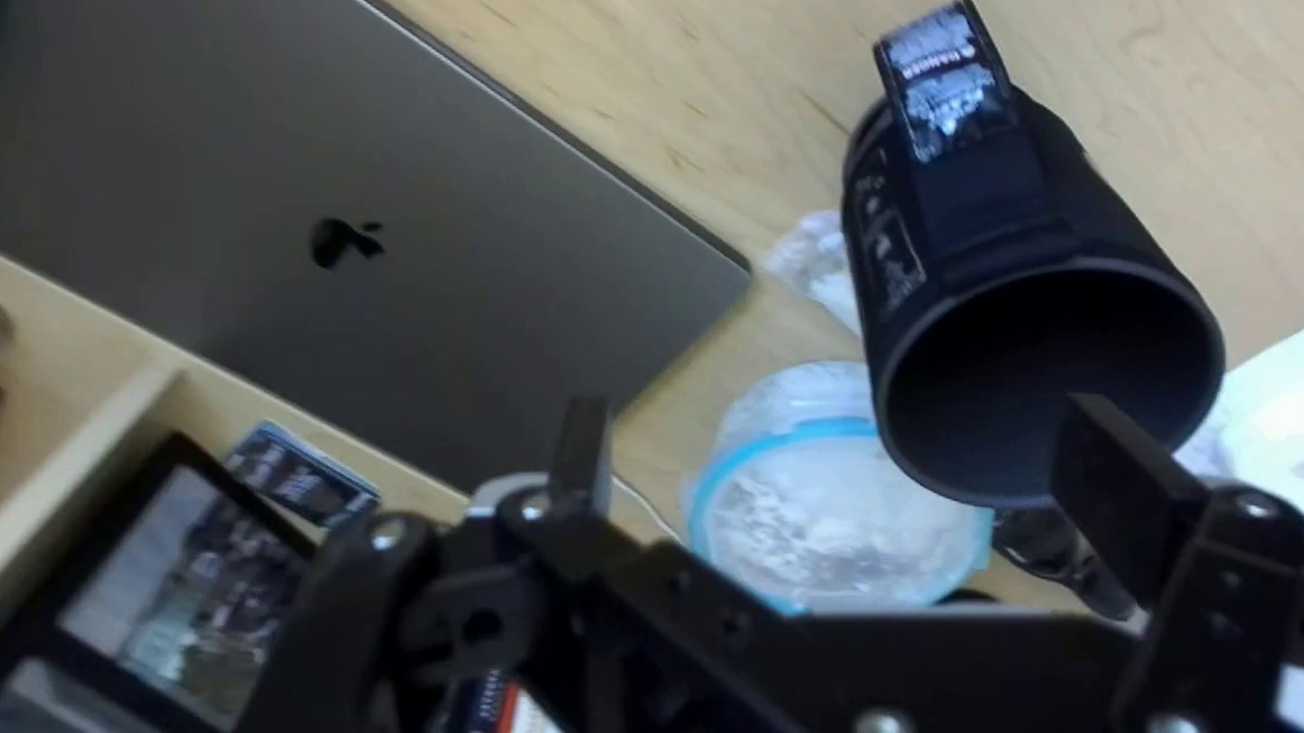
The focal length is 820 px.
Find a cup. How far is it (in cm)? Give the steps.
Pixel: (960, 204)
Edges: (870, 369), (1107, 182)
Span in the image = √((1107 - 870)² + (369 - 182)²) = 302 px
Actual span ≈ 10.0 cm
Distance from the camera = focal length · actual span / span in the image = 820 · 10.0 / 302 = 27.2 cm
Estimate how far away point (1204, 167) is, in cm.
39.4
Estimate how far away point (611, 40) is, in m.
0.378
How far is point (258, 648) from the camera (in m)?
0.499
